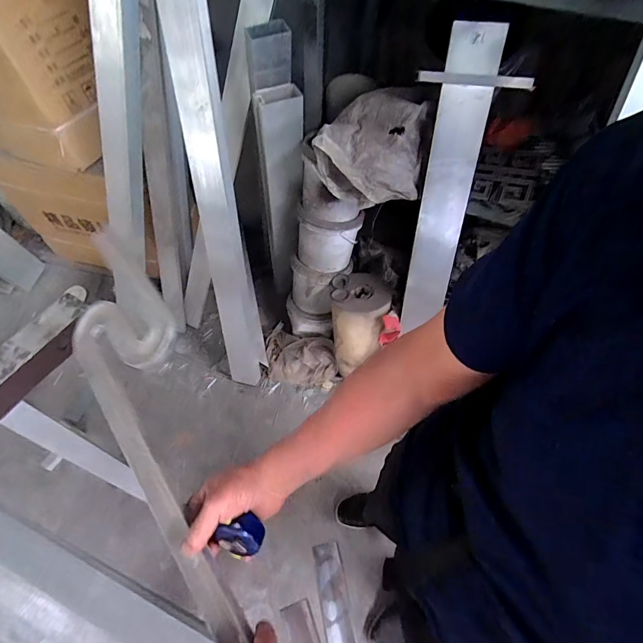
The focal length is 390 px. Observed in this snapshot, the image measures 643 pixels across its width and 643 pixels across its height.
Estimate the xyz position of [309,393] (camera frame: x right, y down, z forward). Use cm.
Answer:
(-4.6, 27.7, 150.1)

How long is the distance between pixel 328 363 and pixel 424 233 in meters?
0.613

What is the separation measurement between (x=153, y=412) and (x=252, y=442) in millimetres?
393

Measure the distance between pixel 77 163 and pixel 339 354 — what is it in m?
1.042

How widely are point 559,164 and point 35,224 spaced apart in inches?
75.73

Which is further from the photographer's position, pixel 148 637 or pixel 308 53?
pixel 308 53

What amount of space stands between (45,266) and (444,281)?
172.3cm

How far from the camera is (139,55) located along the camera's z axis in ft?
3.112

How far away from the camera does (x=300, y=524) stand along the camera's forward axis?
49.65 inches

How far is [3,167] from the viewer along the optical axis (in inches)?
53.20

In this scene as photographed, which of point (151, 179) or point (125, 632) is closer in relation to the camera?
point (125, 632)

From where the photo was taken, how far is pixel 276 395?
1503mm

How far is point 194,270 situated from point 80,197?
44.9 centimetres

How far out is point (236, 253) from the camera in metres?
1.266

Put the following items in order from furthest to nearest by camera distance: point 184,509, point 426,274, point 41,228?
point 41,228
point 426,274
point 184,509

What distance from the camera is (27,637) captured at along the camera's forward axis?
0.542 meters

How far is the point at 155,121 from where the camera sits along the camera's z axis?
1122 mm

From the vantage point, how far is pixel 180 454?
51.16 inches

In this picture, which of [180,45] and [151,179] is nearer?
[180,45]

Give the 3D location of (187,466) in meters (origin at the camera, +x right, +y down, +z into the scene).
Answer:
(-0.445, 0.479, 1.287)

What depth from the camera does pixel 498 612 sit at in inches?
12.34

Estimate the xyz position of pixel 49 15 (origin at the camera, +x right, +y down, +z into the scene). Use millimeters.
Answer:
(-719, -808, 1026)

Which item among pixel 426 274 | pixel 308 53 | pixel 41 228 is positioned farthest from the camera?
pixel 41 228
